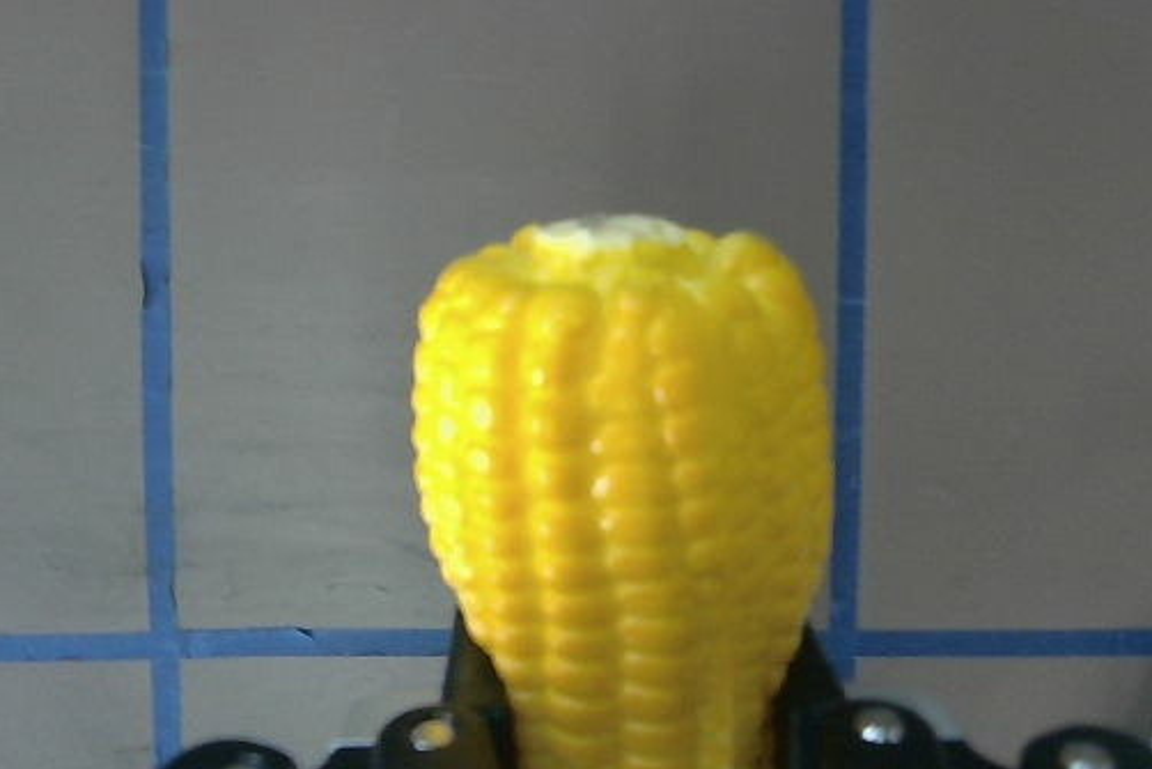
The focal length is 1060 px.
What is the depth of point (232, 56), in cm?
36.5
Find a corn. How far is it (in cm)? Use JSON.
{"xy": [627, 471], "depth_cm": 11.5}
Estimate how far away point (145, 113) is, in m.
0.367
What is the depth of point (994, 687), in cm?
37.6
